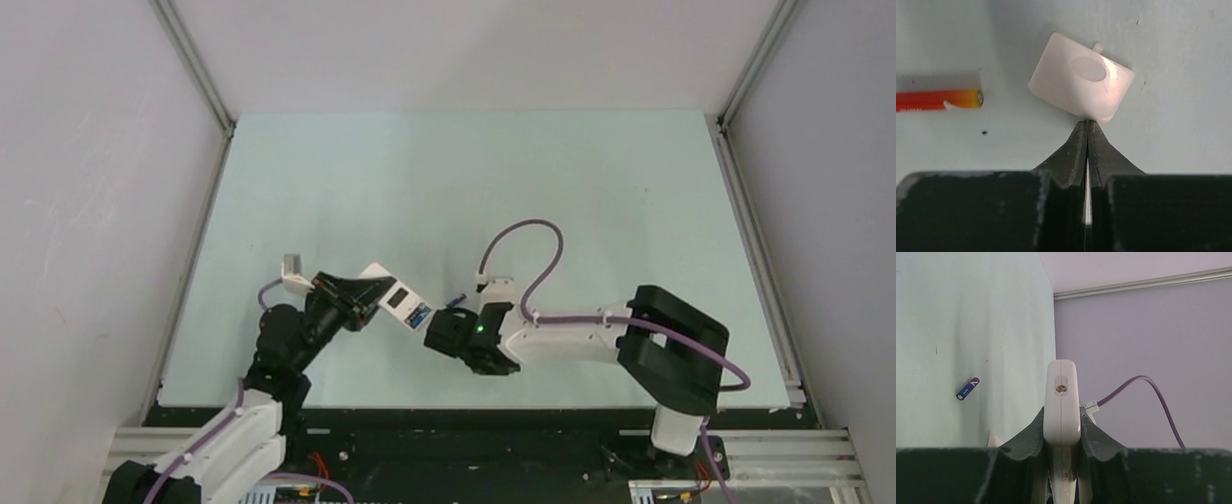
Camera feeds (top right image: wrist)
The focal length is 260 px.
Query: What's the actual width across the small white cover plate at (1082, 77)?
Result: 5.0 cm.
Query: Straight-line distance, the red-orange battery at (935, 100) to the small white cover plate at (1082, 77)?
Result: 7.5 cm.
